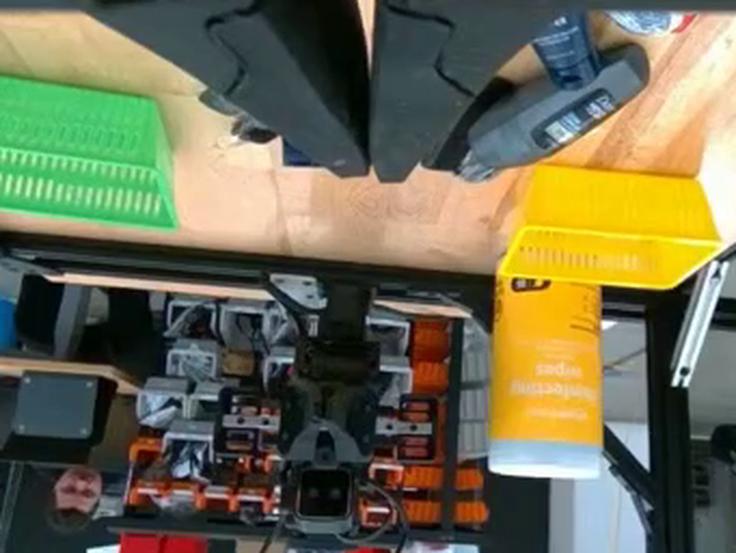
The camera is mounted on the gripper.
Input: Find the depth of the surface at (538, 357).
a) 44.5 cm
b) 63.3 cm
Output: b
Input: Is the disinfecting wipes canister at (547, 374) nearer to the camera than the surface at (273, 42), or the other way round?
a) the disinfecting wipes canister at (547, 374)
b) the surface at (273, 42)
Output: b
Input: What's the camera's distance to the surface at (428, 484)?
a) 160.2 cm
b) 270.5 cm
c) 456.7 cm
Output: b
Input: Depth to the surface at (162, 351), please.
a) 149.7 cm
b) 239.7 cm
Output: b
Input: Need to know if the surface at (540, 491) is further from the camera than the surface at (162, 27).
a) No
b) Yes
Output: b
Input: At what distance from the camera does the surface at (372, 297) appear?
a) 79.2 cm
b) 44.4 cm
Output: a
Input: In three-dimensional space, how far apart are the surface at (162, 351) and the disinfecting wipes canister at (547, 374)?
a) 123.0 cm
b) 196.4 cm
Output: b
